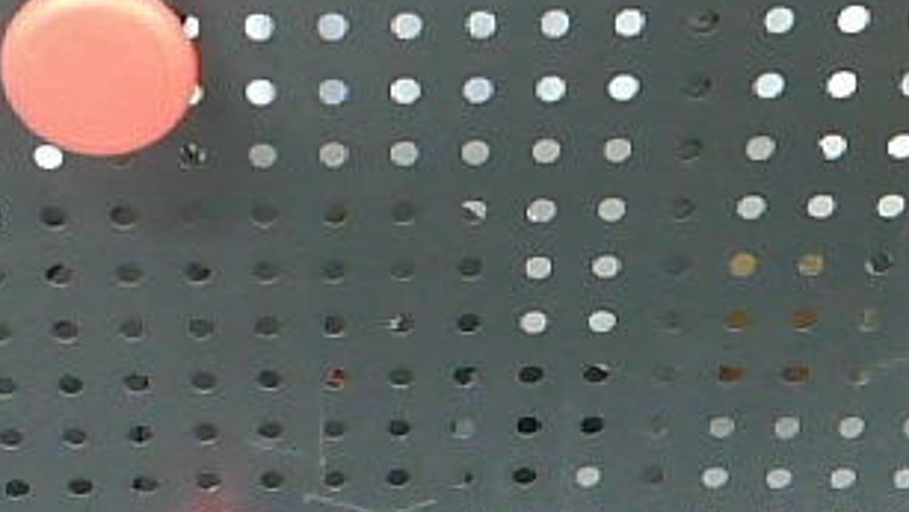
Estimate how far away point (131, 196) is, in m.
0.327
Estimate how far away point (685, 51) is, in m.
0.313
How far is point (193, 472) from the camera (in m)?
0.363
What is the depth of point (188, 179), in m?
0.326
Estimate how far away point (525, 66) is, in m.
0.314
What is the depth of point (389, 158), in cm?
32.4
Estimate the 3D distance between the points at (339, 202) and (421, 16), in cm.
4.9
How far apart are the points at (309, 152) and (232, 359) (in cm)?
6.0
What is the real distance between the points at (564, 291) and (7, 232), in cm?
12.9
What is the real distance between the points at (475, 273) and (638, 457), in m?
0.071
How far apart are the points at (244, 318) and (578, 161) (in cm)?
8.7
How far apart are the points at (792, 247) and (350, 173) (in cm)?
10.5
